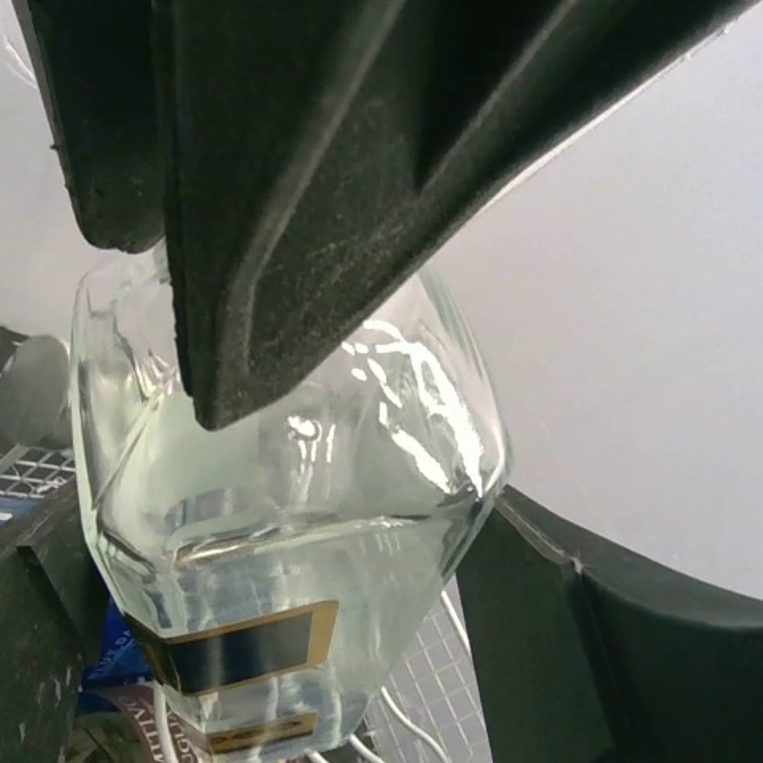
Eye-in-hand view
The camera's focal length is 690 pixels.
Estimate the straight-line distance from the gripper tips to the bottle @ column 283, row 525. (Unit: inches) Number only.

2.3

